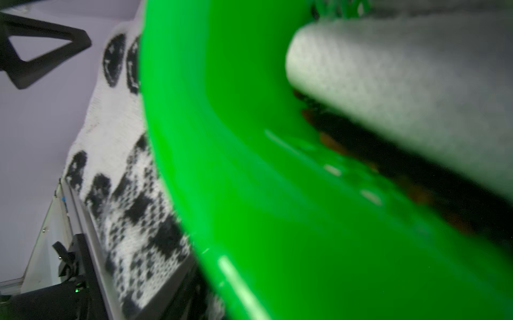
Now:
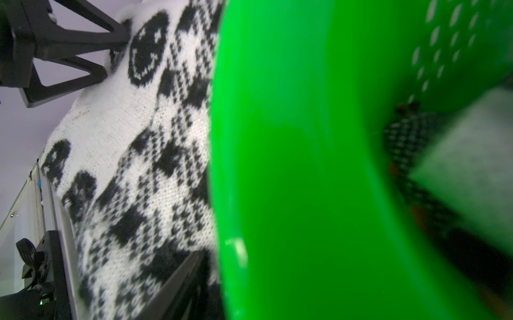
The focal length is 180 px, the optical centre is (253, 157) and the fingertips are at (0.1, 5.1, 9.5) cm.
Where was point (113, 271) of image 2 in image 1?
[129, 244]
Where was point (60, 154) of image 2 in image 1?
[79, 163]
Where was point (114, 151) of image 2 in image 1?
[122, 152]
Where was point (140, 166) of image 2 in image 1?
[144, 160]
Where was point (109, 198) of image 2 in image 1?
[122, 190]
